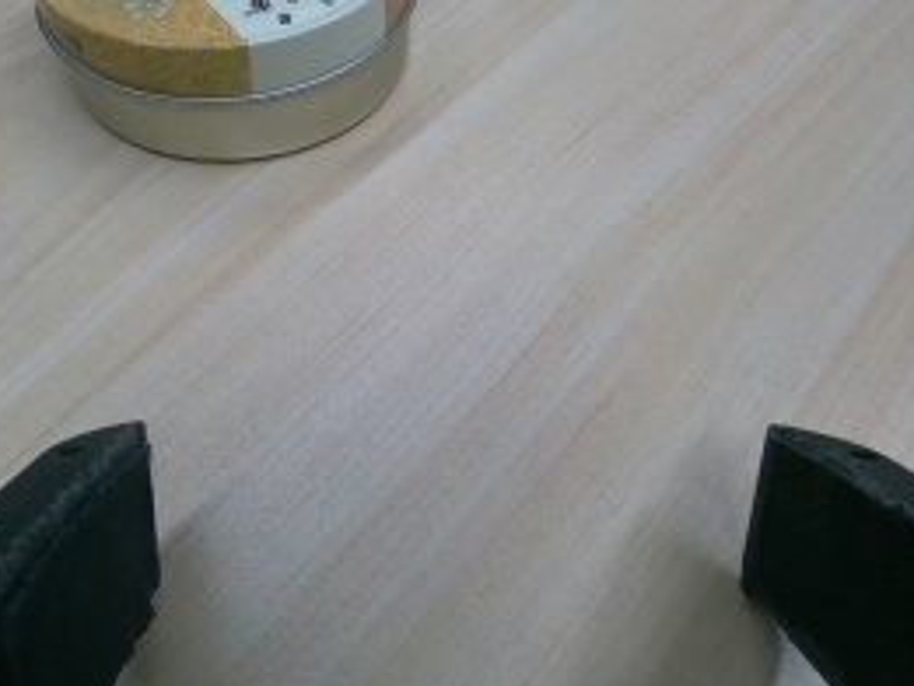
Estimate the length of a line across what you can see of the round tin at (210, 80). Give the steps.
Physical span ≈ 5.8 cm
Opposite edges: (71, 80), (397, 80)
Apparent span = 397 - 71 = 326 px
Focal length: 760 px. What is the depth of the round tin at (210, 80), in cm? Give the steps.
Depth = focal length · physical span / apparent span = 760 · 5.8 / 326 = 13.5 cm
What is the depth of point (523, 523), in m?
0.107
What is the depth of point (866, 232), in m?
0.133
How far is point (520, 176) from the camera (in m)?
0.139
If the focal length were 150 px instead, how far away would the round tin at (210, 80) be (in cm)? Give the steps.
Depth = focal length · physical span / apparent span = 150 · 5.8 / 326 = 2.7 cm
